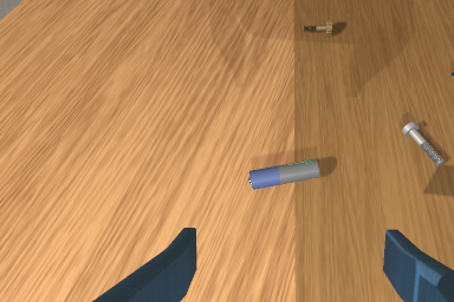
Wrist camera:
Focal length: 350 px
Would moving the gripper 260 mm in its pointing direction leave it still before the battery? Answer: no
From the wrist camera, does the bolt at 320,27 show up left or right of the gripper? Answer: I'd say right.
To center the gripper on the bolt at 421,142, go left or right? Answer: Right for the bolt at 421,142.
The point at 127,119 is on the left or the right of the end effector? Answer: Going by the photo, left.
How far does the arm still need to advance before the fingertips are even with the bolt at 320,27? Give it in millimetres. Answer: About 310 mm, forward only.
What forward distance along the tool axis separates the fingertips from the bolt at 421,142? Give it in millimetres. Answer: That'd be 182 mm.
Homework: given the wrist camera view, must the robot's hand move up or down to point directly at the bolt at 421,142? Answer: Go up.
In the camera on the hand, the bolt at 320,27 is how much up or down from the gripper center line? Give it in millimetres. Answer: Shift 148 mm up to line up.
